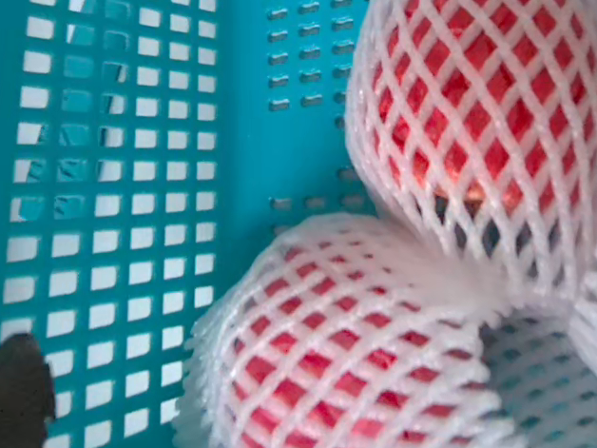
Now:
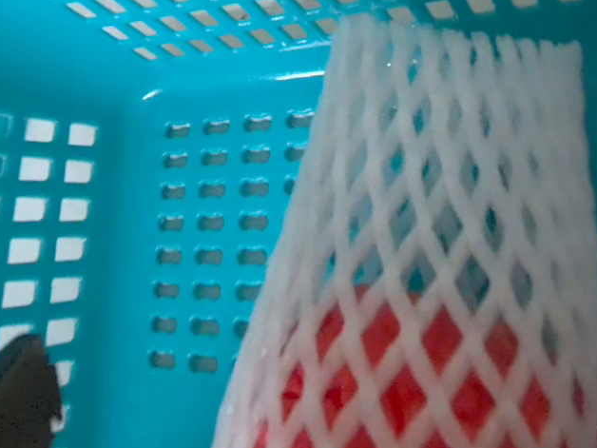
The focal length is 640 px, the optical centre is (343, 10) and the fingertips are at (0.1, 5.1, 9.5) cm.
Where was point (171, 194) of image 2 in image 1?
out of view
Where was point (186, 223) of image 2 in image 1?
[289, 12]
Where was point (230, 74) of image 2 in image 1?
out of view
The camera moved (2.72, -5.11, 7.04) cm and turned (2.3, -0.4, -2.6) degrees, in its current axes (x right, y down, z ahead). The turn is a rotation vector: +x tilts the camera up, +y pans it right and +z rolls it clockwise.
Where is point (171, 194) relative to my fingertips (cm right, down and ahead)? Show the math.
In image 1: out of view, so can't triangulate
Depth ≈ 20.6 cm
Right of the camera ≈ -5.6 cm
Down from the camera ≈ 5.6 cm
Offset = (right, down, depth) - fingertips = (-5.6, 5.6, 20.6) - (0.1, 5.1, 9.5) = (-5.7, 0.5, 11.1) cm
Is that point where the fingertips would close? no
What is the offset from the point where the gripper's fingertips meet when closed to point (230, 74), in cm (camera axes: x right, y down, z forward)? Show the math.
In image 1: out of view, so can't triangulate
Depth ≈ 20.1 cm
Right of the camera = (x - centre x) * depth / focal length = (230 - 343) * 20.1 / 640 = -3.5 cm
Down from the camera = (y - centre y) * depth / focal length = (74 - 10) * 20.1 / 640 = 2.0 cm
Offset = (right, down, depth) - fingertips = (-3.5, 2.0, 20.1) - (0.1, 5.1, 9.5) = (-3.6, -3.1, 10.6) cm
Is that point where the fingertips would close? no
